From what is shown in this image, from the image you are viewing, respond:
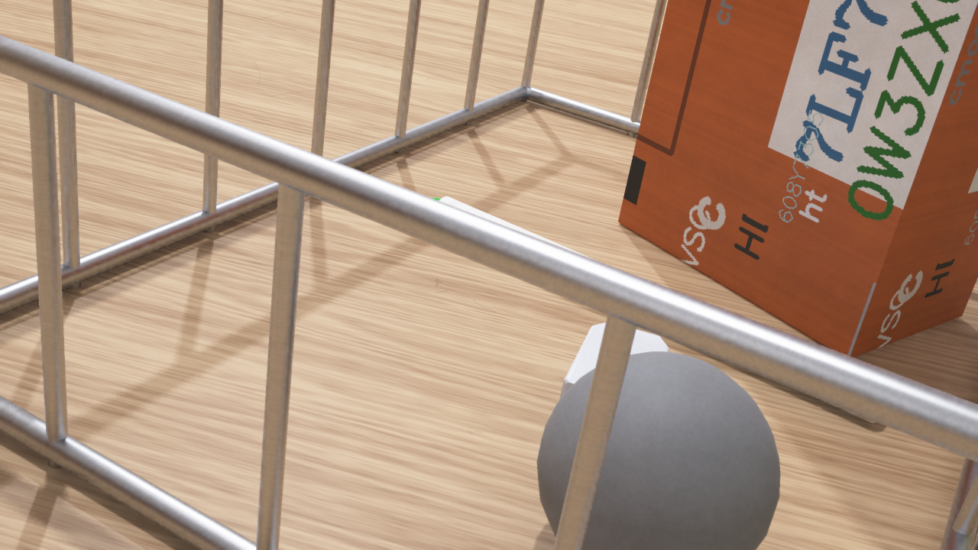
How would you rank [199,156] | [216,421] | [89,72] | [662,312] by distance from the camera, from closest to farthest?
[662,312] → [89,72] → [216,421] → [199,156]

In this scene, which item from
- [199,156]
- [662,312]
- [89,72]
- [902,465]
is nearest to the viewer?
[662,312]

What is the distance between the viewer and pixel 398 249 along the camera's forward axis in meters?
0.299

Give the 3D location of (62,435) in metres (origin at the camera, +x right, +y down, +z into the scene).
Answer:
(-0.079, 0.030, 0.193)

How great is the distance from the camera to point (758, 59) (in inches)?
11.22

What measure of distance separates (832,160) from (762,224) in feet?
0.097

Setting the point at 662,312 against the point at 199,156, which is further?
the point at 199,156

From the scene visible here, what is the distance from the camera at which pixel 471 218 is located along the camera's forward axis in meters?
0.130

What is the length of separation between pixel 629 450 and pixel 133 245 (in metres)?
0.153

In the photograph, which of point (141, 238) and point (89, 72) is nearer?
point (89, 72)

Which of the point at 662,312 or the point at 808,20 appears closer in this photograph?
the point at 662,312

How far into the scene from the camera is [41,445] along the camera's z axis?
7.62 inches

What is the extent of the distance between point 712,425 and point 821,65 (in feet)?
0.449

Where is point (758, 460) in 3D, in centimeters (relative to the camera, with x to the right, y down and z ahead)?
(4.4, 3.1, 17.2)

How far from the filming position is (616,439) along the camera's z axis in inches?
6.68

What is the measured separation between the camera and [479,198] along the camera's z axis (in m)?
0.341

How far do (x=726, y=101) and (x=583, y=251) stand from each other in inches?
2.39

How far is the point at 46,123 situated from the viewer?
0.165m

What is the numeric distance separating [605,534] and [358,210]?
71mm

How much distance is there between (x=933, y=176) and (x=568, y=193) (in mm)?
127

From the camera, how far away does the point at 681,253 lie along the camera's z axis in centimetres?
32.0

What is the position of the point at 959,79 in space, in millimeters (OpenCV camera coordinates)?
(111, -46, 247)

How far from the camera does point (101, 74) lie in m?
0.157
